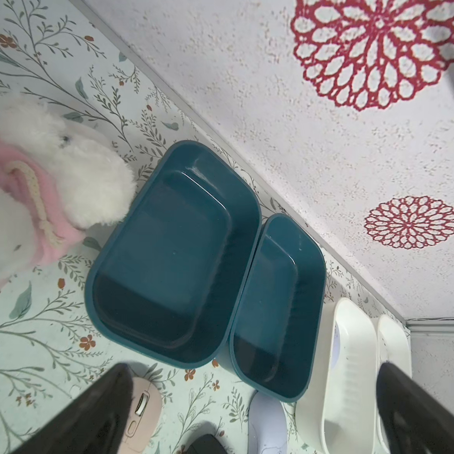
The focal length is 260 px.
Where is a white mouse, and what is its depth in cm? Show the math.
Position in the image: (266, 417)
Endpoints: (248, 427), (287, 428)
Span in the image = √((287 - 248)² + (428 - 427)²) = 39 px
True span ≈ 5.6 cm
Depth = focal length · true span / span in the image = 260 · 5.6 / 39 = 37.3 cm
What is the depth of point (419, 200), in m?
0.49
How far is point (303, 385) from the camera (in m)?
0.39
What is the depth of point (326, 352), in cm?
44.3
